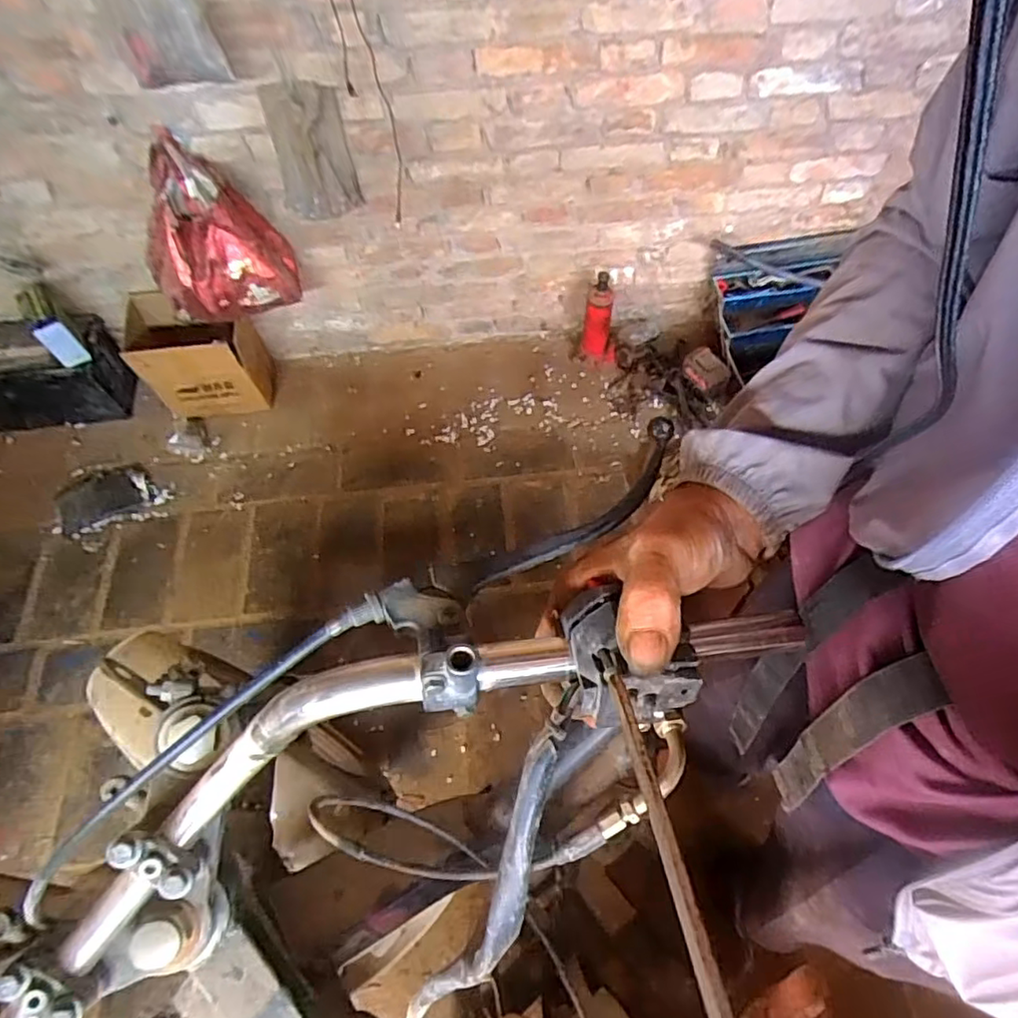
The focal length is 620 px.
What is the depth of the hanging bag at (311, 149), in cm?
125.5
